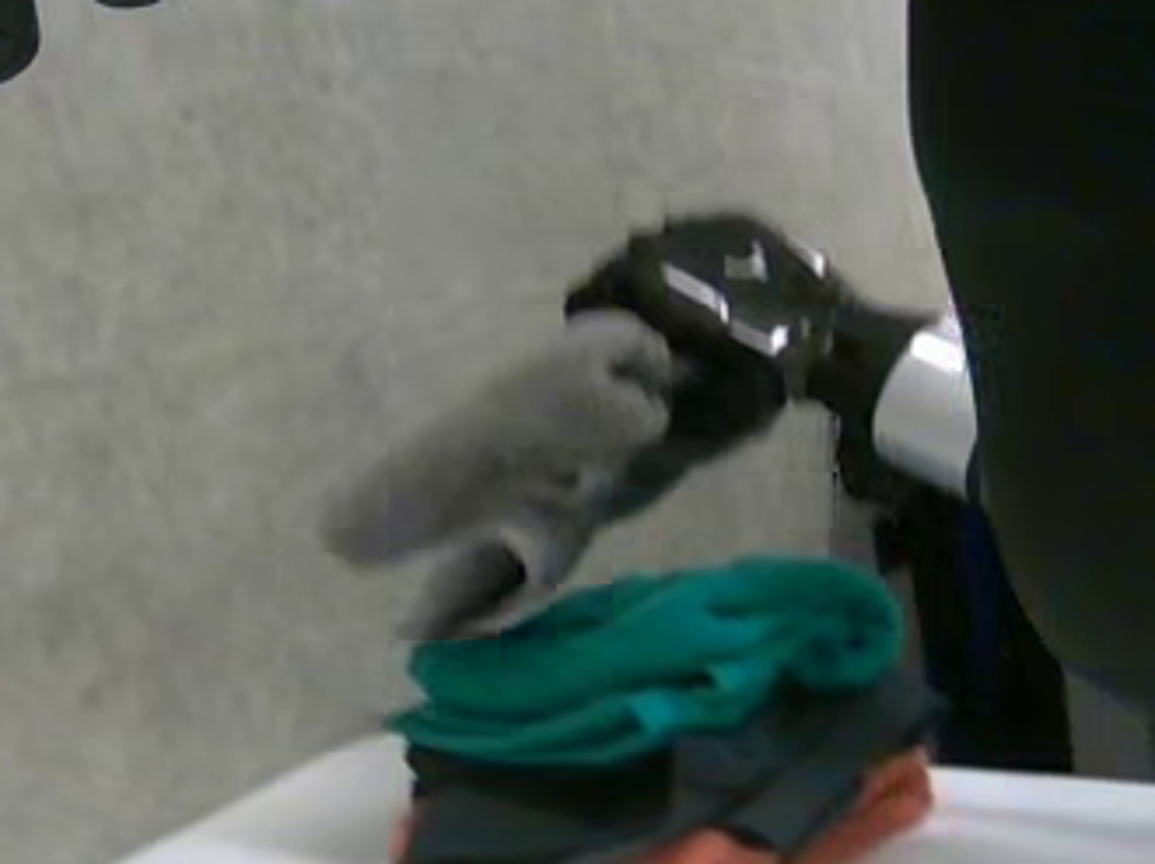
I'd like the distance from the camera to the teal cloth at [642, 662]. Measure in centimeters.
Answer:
60.9 centimeters
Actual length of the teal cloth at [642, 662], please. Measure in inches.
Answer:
9.8 inches
